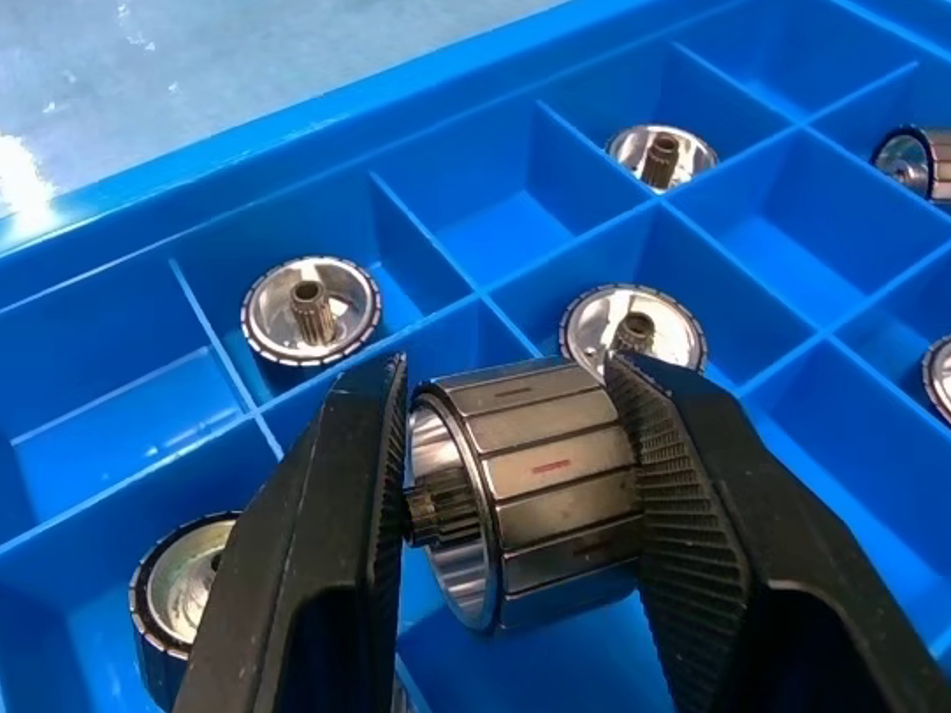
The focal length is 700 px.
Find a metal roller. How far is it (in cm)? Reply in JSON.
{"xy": [524, 510], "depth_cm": 7.9}
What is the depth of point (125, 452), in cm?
16.4
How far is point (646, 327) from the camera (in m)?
0.159
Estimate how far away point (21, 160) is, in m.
0.252
